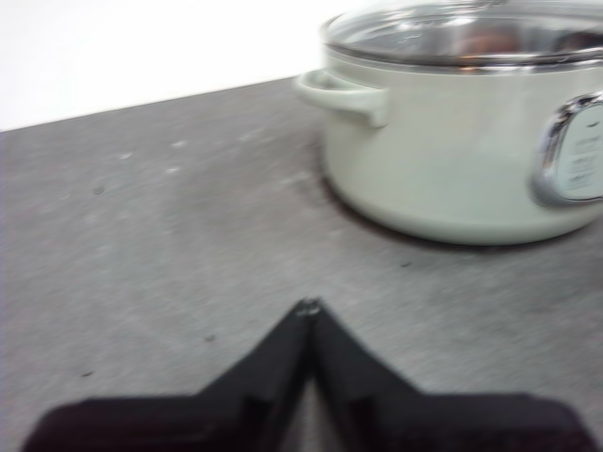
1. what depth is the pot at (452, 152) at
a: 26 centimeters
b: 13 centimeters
a
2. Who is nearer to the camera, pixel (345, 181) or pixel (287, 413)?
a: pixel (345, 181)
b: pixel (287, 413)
b
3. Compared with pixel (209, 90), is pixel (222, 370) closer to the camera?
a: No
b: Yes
b
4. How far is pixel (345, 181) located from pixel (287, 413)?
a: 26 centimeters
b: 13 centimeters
a
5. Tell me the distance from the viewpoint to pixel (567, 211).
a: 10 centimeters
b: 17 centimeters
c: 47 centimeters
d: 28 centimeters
d
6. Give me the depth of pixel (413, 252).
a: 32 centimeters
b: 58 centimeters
a
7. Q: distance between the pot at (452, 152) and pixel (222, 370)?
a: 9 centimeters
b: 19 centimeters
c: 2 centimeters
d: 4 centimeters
b
